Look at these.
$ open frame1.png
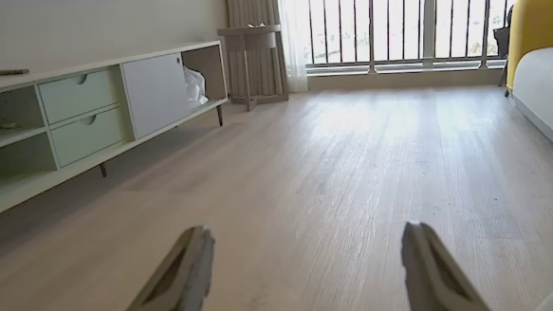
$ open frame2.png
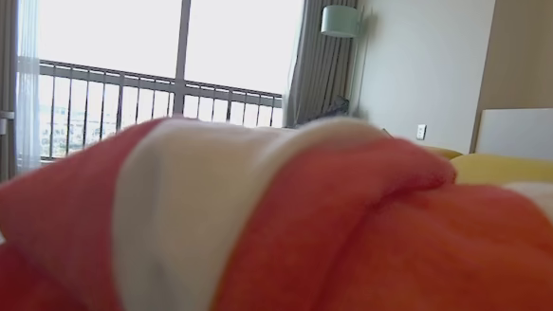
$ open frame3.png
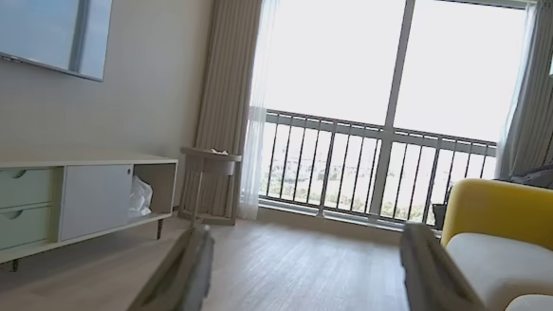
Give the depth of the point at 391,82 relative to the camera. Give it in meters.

roughly 3.53m

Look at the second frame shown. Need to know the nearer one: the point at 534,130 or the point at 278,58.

the point at 534,130

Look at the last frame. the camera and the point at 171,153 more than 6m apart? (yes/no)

no

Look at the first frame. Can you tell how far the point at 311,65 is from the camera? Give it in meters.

roughly 3.65m

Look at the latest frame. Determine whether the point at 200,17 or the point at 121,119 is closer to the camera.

the point at 121,119

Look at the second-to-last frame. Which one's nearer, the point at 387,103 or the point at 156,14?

the point at 387,103

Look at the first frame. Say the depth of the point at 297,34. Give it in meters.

roughly 3.44m

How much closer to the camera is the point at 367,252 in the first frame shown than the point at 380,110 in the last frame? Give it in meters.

2.33m

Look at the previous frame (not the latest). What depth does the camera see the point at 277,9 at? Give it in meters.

roughly 3.75m

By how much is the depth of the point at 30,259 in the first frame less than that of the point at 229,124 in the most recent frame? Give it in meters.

2.07m

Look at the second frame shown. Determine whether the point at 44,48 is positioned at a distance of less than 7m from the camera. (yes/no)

yes

